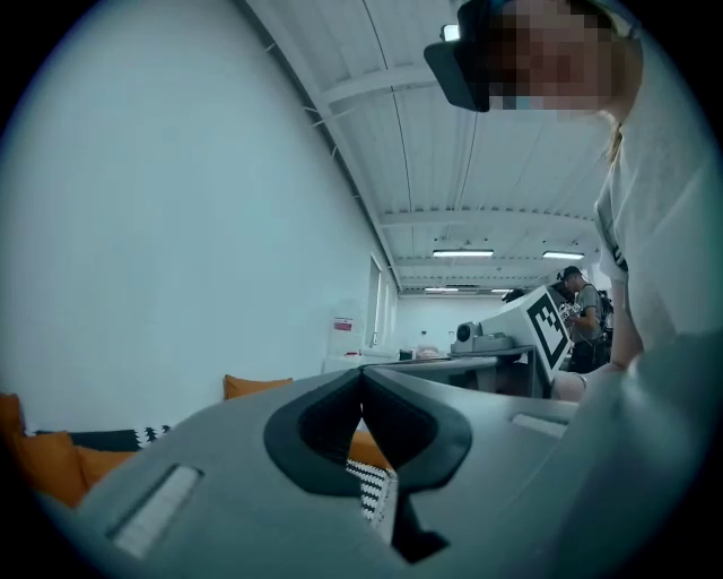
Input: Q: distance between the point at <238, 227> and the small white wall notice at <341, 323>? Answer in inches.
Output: Roughly 43.0in.
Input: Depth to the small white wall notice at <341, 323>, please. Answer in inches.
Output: Roughly 59.1in.
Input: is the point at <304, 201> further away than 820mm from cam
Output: Yes.
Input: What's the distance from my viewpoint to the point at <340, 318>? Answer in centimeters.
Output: Roughly 151.5cm.
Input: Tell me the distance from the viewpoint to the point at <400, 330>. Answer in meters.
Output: Roughly 4.739m.
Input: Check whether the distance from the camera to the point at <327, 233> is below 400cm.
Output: Yes.
